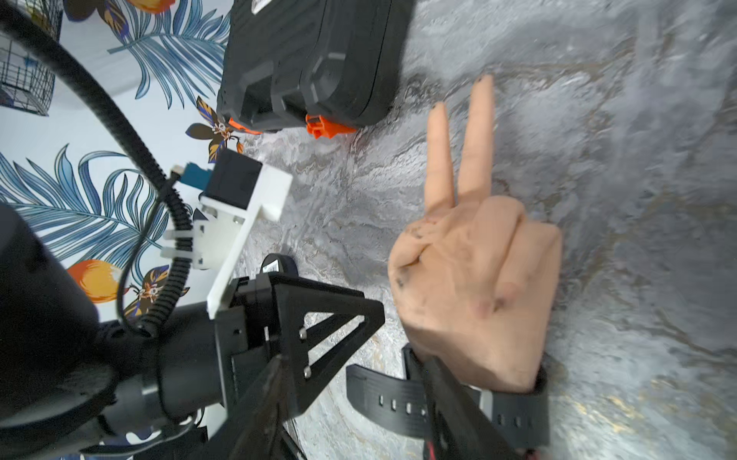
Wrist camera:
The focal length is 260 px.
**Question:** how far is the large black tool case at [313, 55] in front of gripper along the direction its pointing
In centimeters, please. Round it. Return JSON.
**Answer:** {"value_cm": 21}

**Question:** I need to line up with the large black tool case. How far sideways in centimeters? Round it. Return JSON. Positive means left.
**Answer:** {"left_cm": 4}

